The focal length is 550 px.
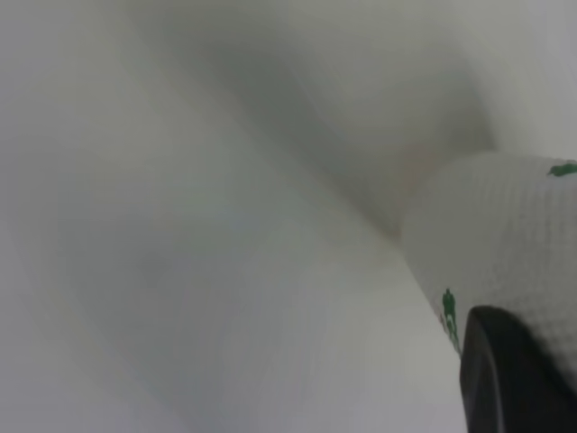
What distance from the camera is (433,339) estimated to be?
0.842 feet

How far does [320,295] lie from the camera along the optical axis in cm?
24.7

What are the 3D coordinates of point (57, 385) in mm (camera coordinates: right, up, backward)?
(-107, -73, -251)

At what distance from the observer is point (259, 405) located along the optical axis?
260 millimetres

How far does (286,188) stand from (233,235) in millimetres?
30

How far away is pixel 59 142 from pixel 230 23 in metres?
0.083

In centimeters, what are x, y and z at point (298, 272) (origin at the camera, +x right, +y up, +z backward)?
(0.2, -2.2, -24.3)

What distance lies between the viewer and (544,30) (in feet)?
0.729

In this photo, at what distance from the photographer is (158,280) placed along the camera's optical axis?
0.786ft

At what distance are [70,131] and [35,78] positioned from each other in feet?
0.076

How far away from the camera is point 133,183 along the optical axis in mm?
228

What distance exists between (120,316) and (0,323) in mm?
51

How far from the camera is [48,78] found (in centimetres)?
21.6

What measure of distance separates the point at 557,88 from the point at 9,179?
0.226m

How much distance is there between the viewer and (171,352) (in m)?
0.250

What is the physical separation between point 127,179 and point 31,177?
38 millimetres

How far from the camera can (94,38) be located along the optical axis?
213 mm

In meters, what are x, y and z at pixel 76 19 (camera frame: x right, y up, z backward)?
(-0.083, 0.077, -0.211)
